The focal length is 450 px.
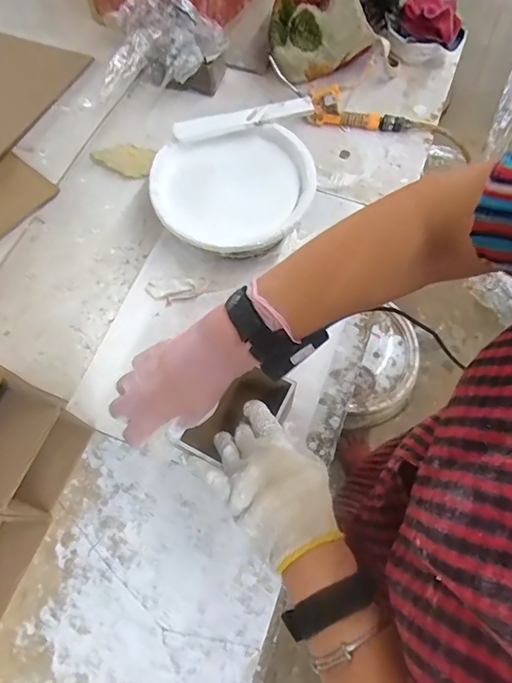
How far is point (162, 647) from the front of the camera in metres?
0.47

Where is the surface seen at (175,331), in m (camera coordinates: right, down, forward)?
(-0.110, -0.014, 0.607)

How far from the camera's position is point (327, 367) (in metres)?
0.59

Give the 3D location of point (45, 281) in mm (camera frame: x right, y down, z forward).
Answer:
(-309, -89, 655)

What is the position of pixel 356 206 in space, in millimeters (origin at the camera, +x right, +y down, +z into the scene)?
(152, -205, 675)

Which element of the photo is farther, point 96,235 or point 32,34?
point 32,34

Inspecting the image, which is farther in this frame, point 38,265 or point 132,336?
point 38,265

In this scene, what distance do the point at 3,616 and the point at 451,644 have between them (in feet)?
1.56

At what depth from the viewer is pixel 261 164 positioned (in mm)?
632

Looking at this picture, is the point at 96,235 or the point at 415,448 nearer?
the point at 415,448

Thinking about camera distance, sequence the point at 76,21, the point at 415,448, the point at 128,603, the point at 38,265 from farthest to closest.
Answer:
the point at 76,21, the point at 38,265, the point at 128,603, the point at 415,448

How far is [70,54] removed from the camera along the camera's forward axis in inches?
32.82

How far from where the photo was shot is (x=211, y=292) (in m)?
0.62

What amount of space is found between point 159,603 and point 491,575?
0.39 m

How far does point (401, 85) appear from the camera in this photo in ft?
2.66

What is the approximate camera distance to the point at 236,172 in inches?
24.50

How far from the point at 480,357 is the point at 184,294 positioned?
16.24 inches

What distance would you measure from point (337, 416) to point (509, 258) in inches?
13.46

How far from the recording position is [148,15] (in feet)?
2.44

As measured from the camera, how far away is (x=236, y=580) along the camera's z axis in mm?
494

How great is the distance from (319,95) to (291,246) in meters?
0.29

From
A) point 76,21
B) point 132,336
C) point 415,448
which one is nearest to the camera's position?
point 415,448

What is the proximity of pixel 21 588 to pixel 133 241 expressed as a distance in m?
0.47
